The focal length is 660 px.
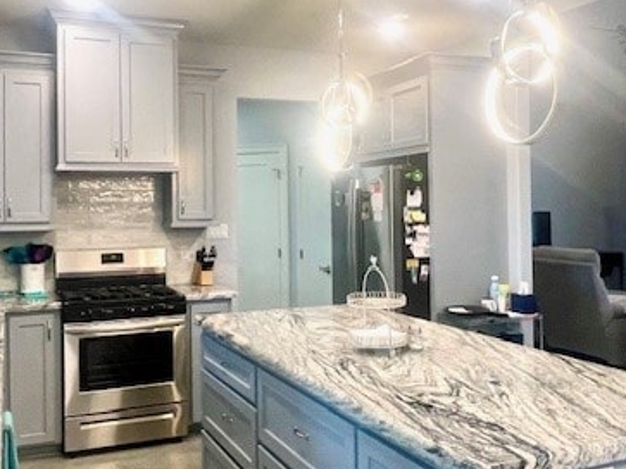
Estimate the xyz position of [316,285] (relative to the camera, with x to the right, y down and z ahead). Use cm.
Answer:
(3, 49, 652)

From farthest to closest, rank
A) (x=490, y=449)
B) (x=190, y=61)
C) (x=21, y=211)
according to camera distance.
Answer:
(x=190, y=61) → (x=21, y=211) → (x=490, y=449)

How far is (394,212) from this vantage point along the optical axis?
447cm

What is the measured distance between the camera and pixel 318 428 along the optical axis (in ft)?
6.75

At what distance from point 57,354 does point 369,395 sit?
2.62m

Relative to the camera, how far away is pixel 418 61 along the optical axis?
4.31m

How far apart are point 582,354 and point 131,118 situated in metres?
4.56

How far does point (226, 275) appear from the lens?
4883 millimetres

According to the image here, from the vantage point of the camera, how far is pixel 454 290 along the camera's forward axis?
4.33m

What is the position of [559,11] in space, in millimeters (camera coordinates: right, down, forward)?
(1651, -1501, 4455)

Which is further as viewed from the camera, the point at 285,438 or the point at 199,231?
the point at 199,231

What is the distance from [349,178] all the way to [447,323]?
52.9 inches

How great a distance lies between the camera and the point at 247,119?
6545 millimetres

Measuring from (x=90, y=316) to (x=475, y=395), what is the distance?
2.65 m

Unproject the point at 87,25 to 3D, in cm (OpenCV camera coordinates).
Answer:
(-140, -130, 401)

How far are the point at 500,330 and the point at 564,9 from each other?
82.2 inches

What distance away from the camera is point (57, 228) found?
436 centimetres

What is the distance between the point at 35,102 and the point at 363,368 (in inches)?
118

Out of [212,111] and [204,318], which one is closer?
[204,318]

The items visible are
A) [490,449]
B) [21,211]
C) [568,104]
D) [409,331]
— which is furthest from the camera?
[568,104]

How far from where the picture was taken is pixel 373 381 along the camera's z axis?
198 cm

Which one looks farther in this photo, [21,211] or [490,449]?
[21,211]

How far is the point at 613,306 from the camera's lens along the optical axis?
6.01 m
